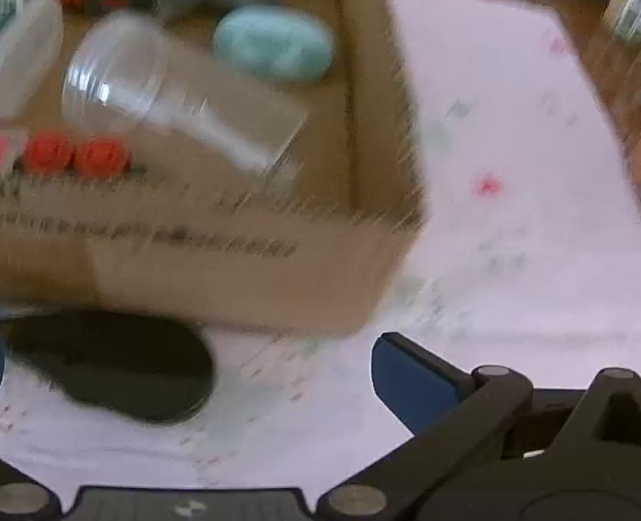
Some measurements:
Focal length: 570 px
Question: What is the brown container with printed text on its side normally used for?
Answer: It is normally used for storing, packing or transporting items.

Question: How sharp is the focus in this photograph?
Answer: The image is somewhat soft and blurry, so fine details such as printed text are difficult to read.

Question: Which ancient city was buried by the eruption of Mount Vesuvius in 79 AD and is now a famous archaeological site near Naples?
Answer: The city was Pompeii.

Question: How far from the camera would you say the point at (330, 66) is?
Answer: The point at (330, 66) sits about 261 millimetres away.

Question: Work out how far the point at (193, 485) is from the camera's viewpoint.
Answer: Depth: 182 millimetres.

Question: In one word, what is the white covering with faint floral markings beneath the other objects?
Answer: Tablecloth

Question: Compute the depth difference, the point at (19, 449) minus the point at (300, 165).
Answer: I'd say -71 millimetres.

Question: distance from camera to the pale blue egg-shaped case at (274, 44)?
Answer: It's roughly 250 millimetres from the lens.

